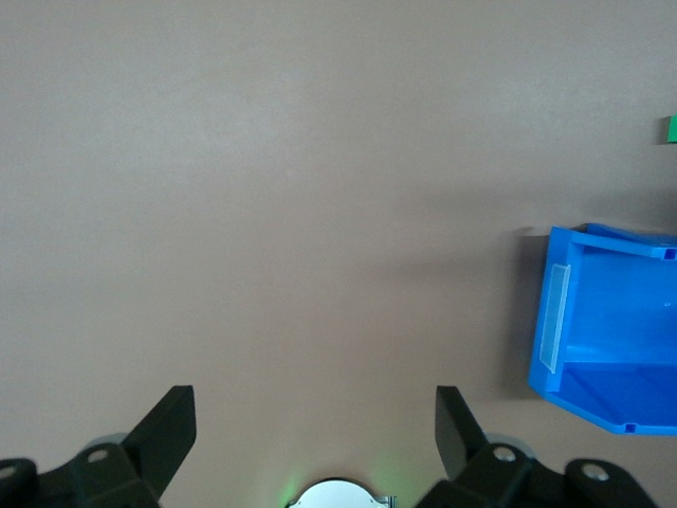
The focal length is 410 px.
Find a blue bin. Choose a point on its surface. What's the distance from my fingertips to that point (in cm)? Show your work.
Where the fingertips would meet: pixel (315, 413), depth ≈ 16.4 cm
Blue bin: pixel (605, 346), depth ≈ 63.7 cm
Forward = object depth - fingertip depth = 63.7 - 16.4 = 47.3 cm
Right of the fingertips ≈ 42.4 cm
Down from the fingertips ≈ 7.6 cm
Distance = sqrt(forward^2 + right^2 + down^2) = sqrt(47.3^2 + 42.4^2 + 7.6^2) = 64.0 cm
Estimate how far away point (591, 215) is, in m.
0.586
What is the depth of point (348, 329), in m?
0.639
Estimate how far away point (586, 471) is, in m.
0.096
